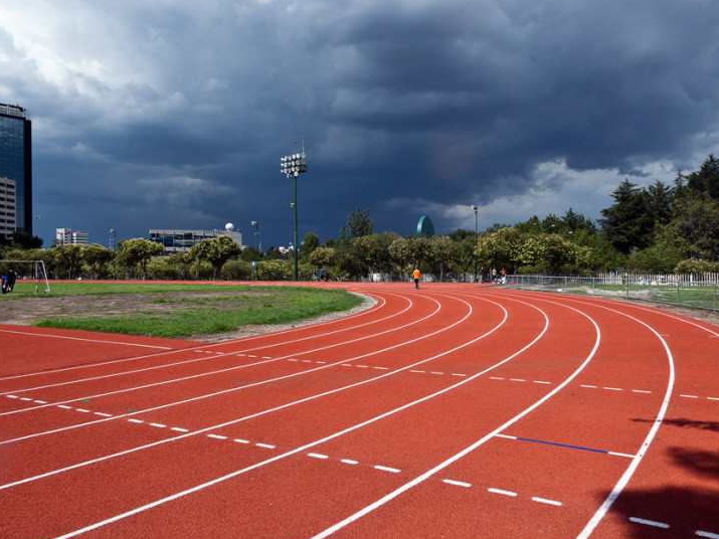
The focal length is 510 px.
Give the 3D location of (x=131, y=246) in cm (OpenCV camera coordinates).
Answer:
(-3158, -312, 6975)

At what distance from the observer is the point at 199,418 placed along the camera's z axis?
695cm

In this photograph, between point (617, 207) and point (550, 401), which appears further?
point (617, 207)

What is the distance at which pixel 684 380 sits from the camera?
917cm

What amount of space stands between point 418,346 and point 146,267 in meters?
70.9

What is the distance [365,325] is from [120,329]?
8.07m

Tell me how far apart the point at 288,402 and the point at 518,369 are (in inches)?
194

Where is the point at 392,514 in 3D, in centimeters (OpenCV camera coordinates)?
(27, 202, 420)

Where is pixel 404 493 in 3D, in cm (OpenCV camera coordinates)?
(41, 202, 460)

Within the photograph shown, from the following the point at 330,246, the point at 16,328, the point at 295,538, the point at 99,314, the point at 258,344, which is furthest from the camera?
the point at 330,246

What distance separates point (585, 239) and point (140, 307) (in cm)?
5576

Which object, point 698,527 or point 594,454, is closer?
point 698,527

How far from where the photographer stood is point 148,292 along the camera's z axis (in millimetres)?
38058

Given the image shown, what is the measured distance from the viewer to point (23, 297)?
99.0ft

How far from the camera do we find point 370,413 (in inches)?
281

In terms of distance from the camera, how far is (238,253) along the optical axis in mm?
70641

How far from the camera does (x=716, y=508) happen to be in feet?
14.1

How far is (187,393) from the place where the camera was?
27.5 ft

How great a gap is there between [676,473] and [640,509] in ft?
3.67

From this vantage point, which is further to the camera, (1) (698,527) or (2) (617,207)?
(2) (617,207)

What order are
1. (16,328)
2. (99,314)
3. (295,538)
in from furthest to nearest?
(99,314) → (16,328) → (295,538)

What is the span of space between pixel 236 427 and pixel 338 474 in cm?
204

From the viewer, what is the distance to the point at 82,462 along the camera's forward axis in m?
5.35
